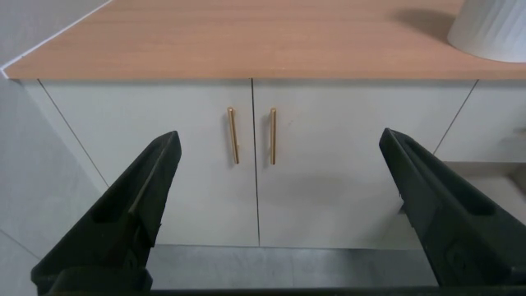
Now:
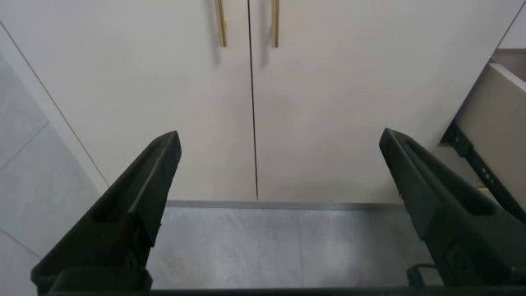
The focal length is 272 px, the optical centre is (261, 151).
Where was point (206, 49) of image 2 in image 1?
[223, 159]
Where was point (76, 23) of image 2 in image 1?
[131, 143]
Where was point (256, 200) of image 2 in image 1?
[258, 244]
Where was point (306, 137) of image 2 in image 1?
[297, 208]
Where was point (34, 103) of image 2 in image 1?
[92, 185]
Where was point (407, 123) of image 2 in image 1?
[373, 201]
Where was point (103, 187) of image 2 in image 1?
hidden
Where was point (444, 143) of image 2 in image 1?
[403, 213]
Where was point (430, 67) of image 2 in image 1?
[386, 171]
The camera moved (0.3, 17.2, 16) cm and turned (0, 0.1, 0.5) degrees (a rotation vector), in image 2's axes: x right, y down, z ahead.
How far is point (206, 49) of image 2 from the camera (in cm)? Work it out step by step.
Match in image 1: (223, 159)
Lens distortion: small
Corrected for the turn = (223, 159) rotated by (0, -0.1, -0.5) degrees = (223, 159)
Disparity in y = 159 - 49 = 110 px
Pixels from centre = 159 - 151 = 8 px
Depth = (focal length * move down - pixels from centre * move ahead) / disparity = (272 * 17.2 - 8 * 16) / 110 = (4678.4 - 128) / 110 = 4550.4 / 110 = 41.4 cm
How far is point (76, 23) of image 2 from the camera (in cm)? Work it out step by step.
Match in image 1: (131, 143)
Lens distortion: small
Corrected for the turn = (131, 143) rotated by (0, -0.1, -0.5) degrees = (130, 144)
Disparity in y = 144 - 23 = 121 px
Pixels from centre = 144 - 151 = -7 px
Depth = (focal length * move down - pixels from centre * move ahead) / disparity = (272 * 17.2 - (-7) * 16) / 121 = (4678.4 - (-112)) / 121 = 4790.4 / 121 = 39.6 cm
